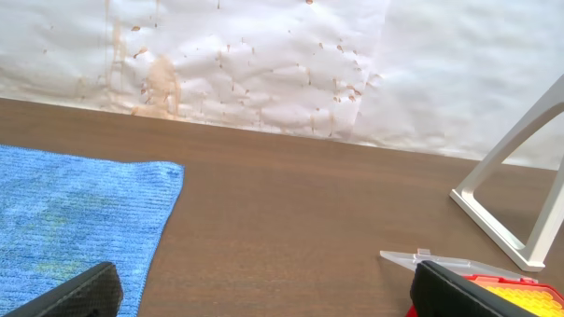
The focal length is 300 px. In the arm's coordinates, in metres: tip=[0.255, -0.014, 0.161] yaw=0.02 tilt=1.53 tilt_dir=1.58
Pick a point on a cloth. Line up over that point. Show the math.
Cloth: pixel (42, 224)
Going straight down, the gripper lands: below the picture
Gap right in the picture ~ -0.214 m
Gap up in the picture ~ 0.168 m
Picture right, in the arm's axes = (cos(yaw), sin(yaw)) = (cos(0.02), sin(0.02)) = (1.000, 0.020)
Picture up, in the arm's axes = (-sin(yaw), cos(yaw)) = (-0.020, 1.000)
Move = gap right * picture right + gap up * picture up = -0.214 * (1.000, 0.020) + 0.168 * (-0.020, 1.000) = (-0.217, 0.164) m
New position = tip + move = (0.255, -0.014) + (-0.217, 0.164) = (0.038, 0.150) m
Distance to move = sqrt((-0.217)**2 + 0.164**2) = 0.272 m
Already lined up (within 0.02 m)? 0.272 >= 0.02, so no
